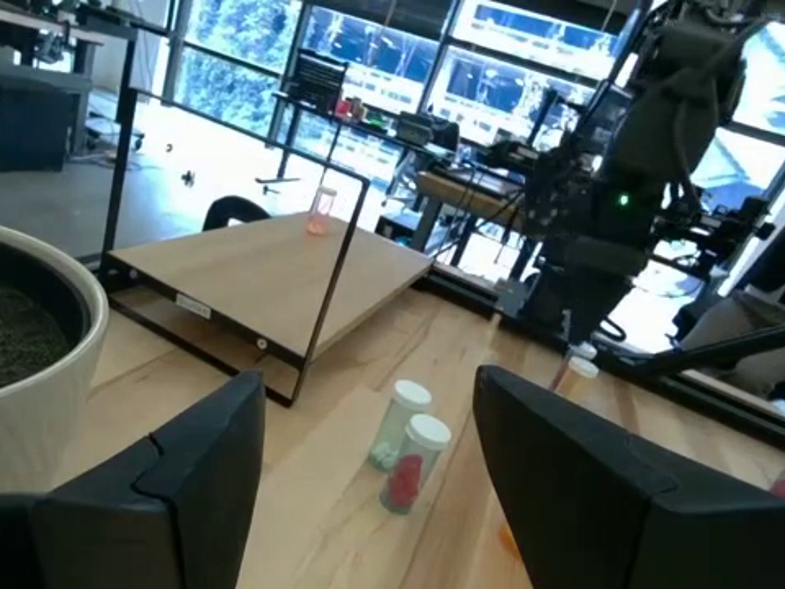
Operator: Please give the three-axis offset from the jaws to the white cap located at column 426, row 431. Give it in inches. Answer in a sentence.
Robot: The move that takes the tool tip to the white cap located at column 426, row 431, in its own frame, is 2.1 inches right, 5.1 inches down and 7.1 inches forward.
